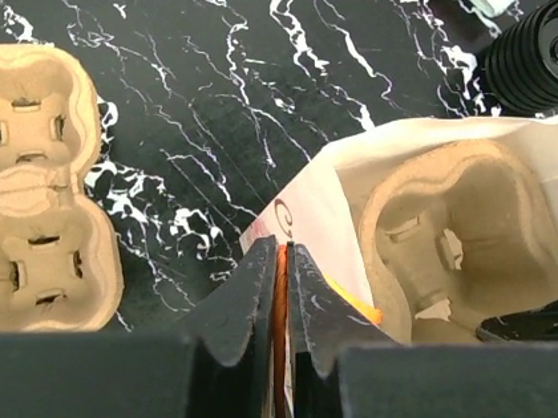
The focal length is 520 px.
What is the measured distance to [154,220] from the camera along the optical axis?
1.434ft

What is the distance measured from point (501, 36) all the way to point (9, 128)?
0.44 m

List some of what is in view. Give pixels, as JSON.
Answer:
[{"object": "orange handle", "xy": [282, 317]}]

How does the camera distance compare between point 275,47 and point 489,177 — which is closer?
point 489,177

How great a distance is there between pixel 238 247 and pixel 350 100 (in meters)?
0.17

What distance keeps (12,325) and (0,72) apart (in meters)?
0.18

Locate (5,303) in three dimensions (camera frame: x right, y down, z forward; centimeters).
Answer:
(-19.5, 6.7, 37.5)

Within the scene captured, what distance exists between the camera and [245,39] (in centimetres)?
47.4

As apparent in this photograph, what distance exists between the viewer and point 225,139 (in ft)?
1.50

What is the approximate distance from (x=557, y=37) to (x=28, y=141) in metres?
0.46

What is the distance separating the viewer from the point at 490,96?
1.676ft

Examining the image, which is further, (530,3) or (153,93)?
(530,3)

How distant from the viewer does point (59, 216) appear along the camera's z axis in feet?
1.22

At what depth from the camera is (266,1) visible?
0.48 meters

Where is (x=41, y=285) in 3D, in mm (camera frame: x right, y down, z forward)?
(-176, 57, 390)

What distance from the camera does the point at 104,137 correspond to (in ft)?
1.44

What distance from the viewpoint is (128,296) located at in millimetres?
425

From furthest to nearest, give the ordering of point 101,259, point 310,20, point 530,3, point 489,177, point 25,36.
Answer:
1. point 530,3
2. point 310,20
3. point 25,36
4. point 101,259
5. point 489,177
